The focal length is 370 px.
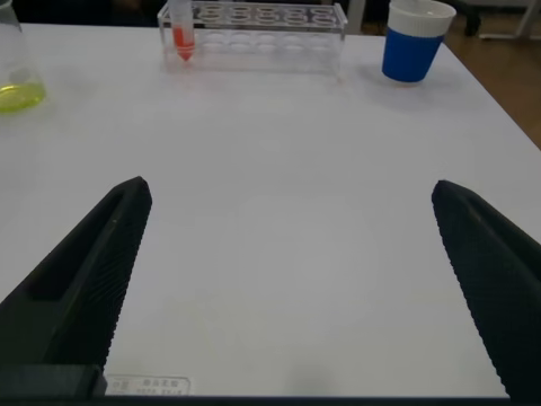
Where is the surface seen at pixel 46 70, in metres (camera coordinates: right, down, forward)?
(-0.308, -0.182, 0.496)

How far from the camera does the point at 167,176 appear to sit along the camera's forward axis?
1.138ft

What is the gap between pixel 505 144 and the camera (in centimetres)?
40.5

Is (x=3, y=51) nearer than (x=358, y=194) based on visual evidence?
No

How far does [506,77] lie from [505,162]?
232.1cm

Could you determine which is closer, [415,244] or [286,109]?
[415,244]

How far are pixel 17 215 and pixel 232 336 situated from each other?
214mm

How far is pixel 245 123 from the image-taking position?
1.368 ft

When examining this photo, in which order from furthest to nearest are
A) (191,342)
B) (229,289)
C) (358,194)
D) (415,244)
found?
(358,194)
(415,244)
(229,289)
(191,342)

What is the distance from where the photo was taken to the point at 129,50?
552 millimetres

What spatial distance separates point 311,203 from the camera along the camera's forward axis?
32.8cm

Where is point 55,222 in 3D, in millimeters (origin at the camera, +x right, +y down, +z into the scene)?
(-178, 16, 299)

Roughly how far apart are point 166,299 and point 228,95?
0.961 ft

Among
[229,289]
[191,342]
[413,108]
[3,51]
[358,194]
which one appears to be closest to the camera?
[191,342]

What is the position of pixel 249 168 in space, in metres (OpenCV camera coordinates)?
(-0.020, -0.034, 0.360)

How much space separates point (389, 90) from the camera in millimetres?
487

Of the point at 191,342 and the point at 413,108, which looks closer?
the point at 191,342

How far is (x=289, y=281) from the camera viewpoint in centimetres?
26.8

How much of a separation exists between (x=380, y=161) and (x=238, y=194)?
0.152 metres

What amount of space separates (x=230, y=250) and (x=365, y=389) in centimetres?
13.4

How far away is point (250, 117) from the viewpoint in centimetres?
42.7

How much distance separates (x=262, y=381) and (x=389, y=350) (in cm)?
8.4

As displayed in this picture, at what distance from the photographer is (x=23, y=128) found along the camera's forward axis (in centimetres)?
39.6
